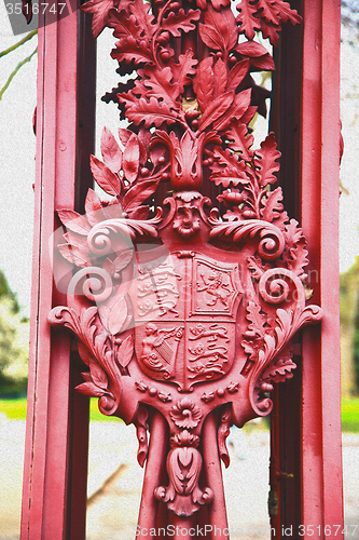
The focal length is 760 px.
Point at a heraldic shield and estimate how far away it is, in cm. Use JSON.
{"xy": [185, 318], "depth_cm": 167.0}
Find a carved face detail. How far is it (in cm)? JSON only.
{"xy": [187, 214], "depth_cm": 168.7}
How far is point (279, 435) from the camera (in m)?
1.893
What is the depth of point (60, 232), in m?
1.702
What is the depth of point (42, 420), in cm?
165.1
